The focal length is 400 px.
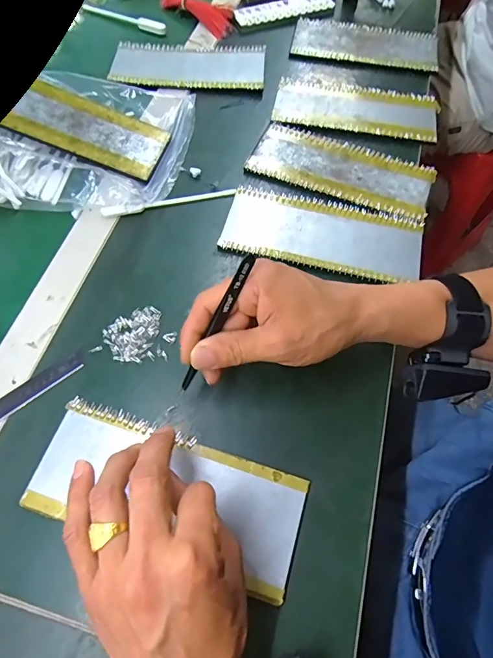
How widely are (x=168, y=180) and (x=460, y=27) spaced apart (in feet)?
2.748

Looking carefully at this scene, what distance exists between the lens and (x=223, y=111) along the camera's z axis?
496mm

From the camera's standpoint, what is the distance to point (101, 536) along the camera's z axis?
0.692 feet

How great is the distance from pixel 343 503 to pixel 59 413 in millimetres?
238

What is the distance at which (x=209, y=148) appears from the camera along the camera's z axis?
1.546ft

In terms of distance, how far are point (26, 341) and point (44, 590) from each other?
196 millimetres

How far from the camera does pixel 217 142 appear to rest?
47.5 centimetres

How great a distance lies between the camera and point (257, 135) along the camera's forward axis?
1.557ft

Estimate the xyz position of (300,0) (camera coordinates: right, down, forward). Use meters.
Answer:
(0.080, -0.482, 0.587)

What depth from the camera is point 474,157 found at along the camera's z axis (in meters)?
0.918

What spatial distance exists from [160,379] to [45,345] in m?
0.109

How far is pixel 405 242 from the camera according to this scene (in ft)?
1.307

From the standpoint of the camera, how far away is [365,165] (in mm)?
453

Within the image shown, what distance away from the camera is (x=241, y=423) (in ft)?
1.070

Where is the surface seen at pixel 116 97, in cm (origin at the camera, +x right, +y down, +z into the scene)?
(-15.7, -27.8, 48.0)

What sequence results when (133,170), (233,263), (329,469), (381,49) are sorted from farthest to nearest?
(381,49) > (133,170) > (233,263) > (329,469)

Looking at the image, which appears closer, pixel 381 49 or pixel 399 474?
pixel 399 474

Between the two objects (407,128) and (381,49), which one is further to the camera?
(381,49)

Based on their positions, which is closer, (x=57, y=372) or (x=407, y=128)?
(x=57, y=372)

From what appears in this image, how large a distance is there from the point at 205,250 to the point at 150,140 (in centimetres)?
16.6

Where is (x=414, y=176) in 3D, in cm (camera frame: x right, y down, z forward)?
(18.6, -16.9, 44.1)

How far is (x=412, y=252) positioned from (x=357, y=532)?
260mm

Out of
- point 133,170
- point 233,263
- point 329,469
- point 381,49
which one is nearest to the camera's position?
point 329,469
